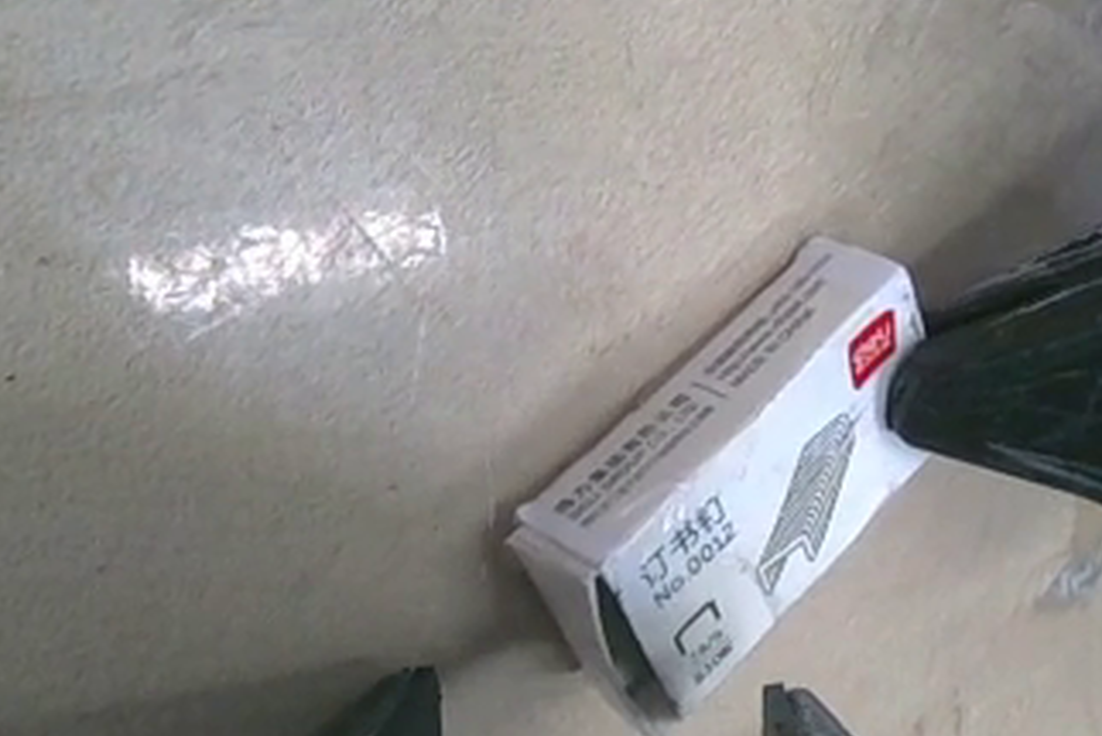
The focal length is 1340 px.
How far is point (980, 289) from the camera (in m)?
0.17
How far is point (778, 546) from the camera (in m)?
0.17
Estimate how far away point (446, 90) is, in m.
0.13
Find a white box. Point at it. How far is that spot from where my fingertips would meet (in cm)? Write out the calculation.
Where the fingertips would meet: pixel (598, 707), depth ≈ 14.8 cm
White box: pixel (744, 474), depth ≈ 15.7 cm
Forward = object depth − fingertip depth = 15.7 − 14.8 = 0.9 cm
Right of the fingertips ≈ 1.7 cm
Down from the fingertips ≈ -2.6 cm
Total distance = √(forward² + right² + down²) = √(0.9² + 1.7² + (-2.6)²) = 3.2 cm
